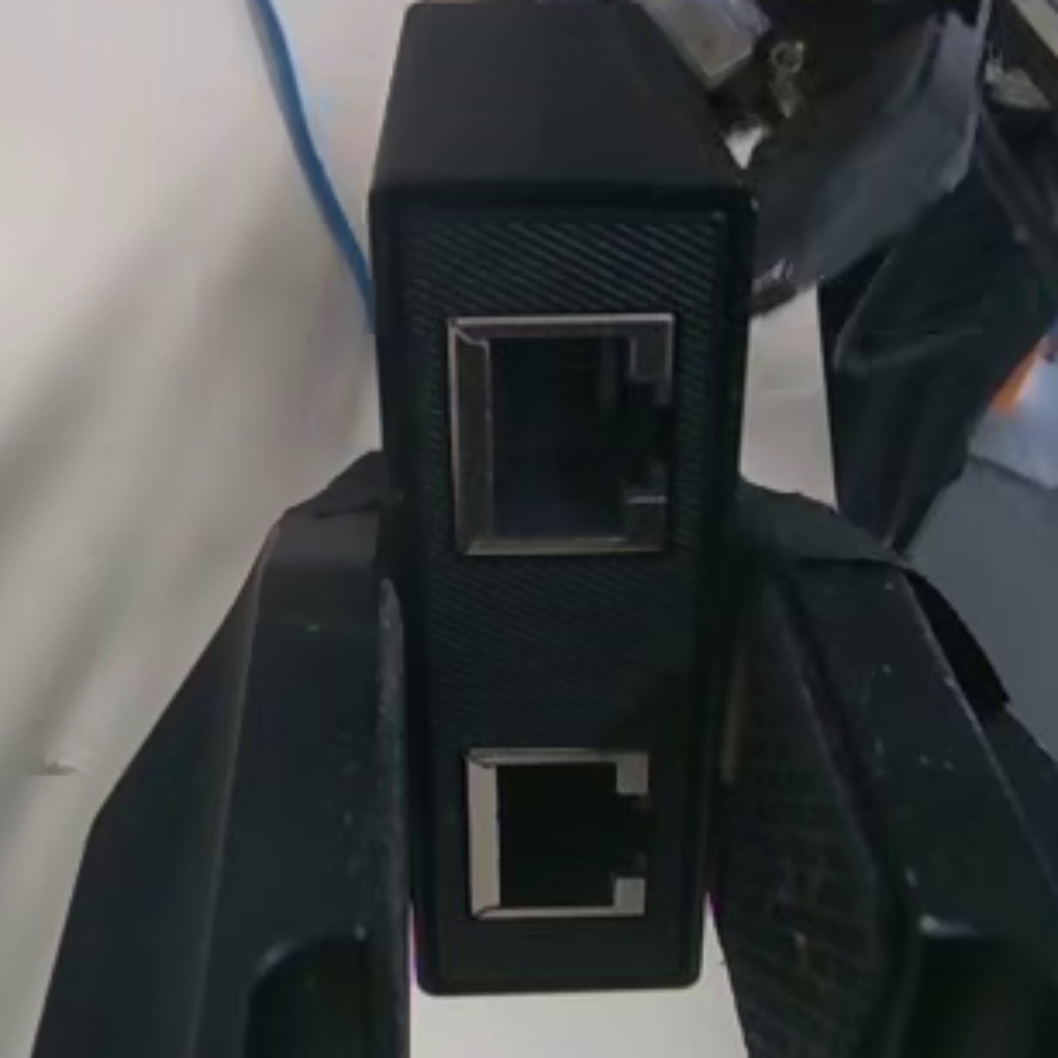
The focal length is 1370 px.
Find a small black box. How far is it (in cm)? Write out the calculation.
Pixel: (556, 201)
Edges: (398, 497), (732, 497)
Span in the image = 732 − 398 = 334 px
True span ≈ 2.0 cm
Depth = focal length × true span / span in the image = 1370 × 2.0 / 334 = 8.2 cm
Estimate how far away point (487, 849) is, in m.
0.088
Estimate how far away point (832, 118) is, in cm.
15.9
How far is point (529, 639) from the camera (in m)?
0.083
